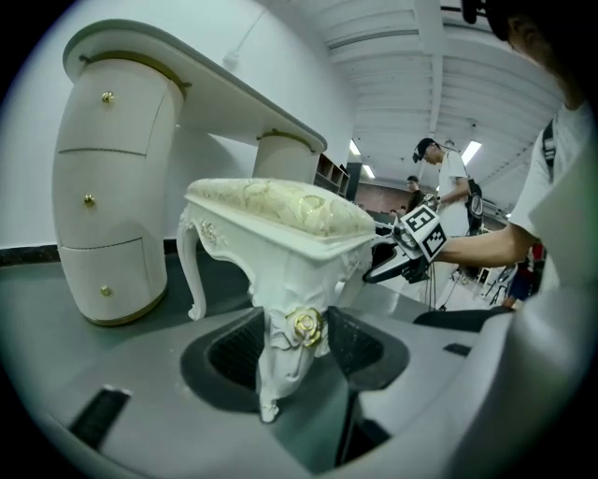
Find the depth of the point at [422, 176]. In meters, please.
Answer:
3.585 m
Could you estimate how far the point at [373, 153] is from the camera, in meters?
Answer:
3.643 m
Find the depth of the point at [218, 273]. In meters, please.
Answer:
0.627 m
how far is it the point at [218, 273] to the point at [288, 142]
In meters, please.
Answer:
0.700 m
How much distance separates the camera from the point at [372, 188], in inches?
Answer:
218.1 in
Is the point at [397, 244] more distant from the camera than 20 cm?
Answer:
Yes
